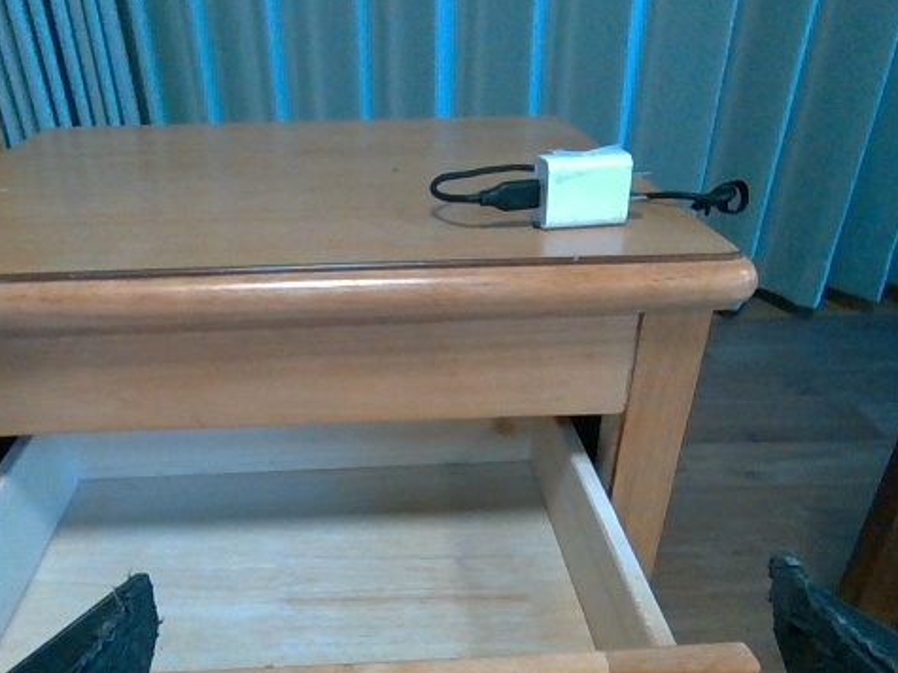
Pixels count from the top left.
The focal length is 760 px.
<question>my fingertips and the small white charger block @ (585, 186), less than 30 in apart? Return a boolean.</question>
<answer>True</answer>
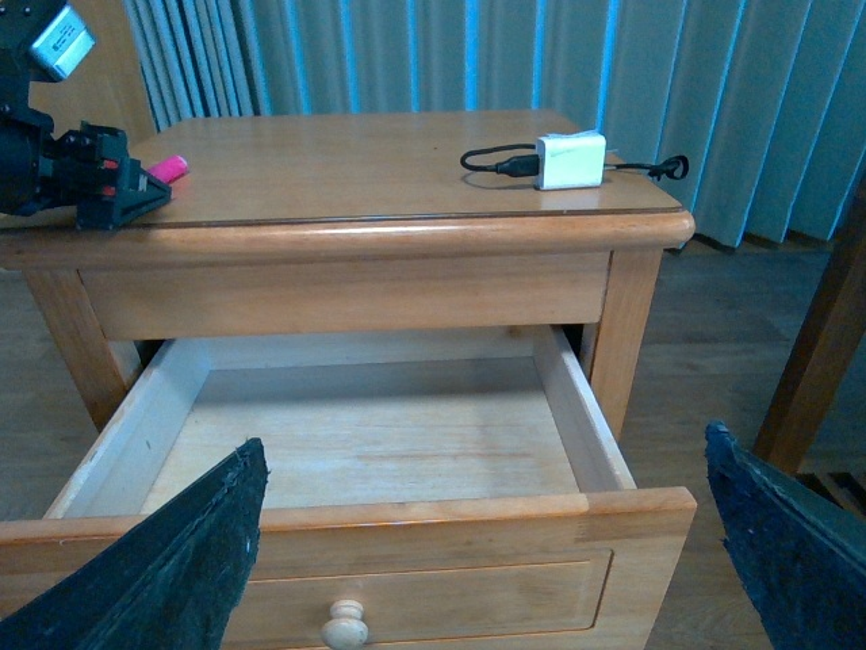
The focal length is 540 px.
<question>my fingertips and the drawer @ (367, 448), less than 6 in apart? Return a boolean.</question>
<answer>False</answer>
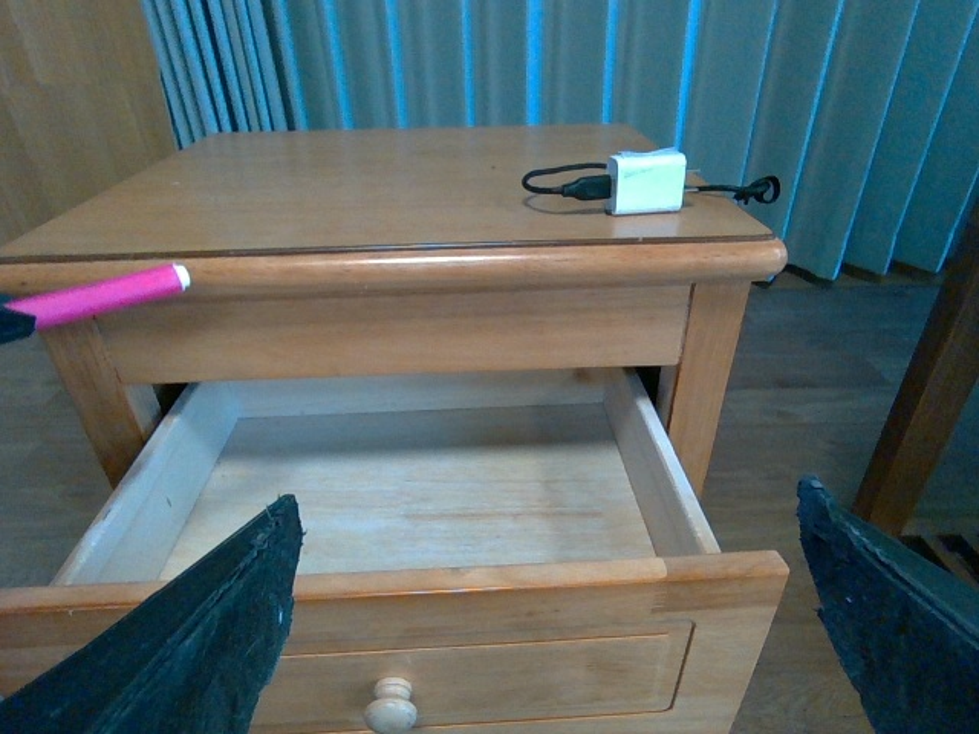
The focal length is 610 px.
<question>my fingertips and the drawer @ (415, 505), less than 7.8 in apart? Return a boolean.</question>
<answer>False</answer>
